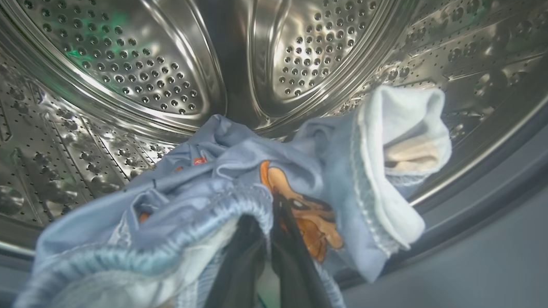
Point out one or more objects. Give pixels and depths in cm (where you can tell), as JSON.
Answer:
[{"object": "clothes", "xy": [202, 182]}, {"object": "grey gasket", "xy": [512, 224], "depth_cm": 10.2}, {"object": "steel drum", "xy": [114, 53]}]

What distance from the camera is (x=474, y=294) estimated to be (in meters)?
0.099

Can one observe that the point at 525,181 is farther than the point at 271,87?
No

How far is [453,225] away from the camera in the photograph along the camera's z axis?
11.9 centimetres

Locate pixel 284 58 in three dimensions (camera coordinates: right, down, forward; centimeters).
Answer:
(1.4, -13.1, 35.6)

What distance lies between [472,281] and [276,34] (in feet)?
1.084

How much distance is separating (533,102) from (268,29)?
291 millimetres

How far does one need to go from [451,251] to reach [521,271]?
1.02 inches

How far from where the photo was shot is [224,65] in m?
0.354

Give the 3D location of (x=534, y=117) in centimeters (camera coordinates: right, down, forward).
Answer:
(11.8, -1.7, 11.1)

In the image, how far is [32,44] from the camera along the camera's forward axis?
0.270 metres

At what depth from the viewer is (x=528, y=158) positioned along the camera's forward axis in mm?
108

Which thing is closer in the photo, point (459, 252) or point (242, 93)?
point (459, 252)

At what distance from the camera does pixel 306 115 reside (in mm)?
358

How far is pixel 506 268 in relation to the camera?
3.80 inches

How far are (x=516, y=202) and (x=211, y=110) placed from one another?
355 millimetres

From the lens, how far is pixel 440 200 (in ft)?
0.430
